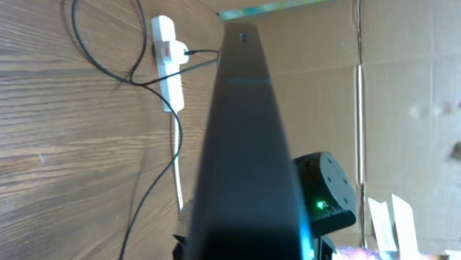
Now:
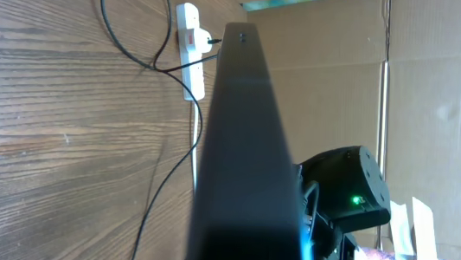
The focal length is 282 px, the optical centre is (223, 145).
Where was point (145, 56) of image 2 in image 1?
[121, 71]
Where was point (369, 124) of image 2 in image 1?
[347, 126]
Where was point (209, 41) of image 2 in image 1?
[186, 52]
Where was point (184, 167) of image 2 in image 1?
[166, 178]
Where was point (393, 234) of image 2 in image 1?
[376, 231]
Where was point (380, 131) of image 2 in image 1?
[358, 132]
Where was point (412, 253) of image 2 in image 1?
[395, 249]
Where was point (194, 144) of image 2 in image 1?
[175, 154]
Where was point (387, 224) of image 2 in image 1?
[370, 223]
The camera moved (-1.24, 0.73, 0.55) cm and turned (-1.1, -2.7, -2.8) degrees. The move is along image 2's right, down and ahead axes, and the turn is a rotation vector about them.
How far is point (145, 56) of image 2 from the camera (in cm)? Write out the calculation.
Match in image 1: (121, 71)
Lens distortion: small
With the camera's turn undone = (121, 71) rotated by (1.1, 2.7, 2.8) degrees = (139, 62)
Parallax in x = 139 - 145 = -6 px, too small to triangulate
Estimated depth: about 51.5 cm
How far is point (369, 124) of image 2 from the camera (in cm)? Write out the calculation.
Match in image 1: (347, 126)
Lens distortion: small
With the camera's turn undone = (347, 126) rotated by (1.1, 2.7, 2.8) degrees = (364, 127)
Parallax in x = 364 - 369 = -5 px, too small to triangulate
Estimated depth: about 90.0 cm
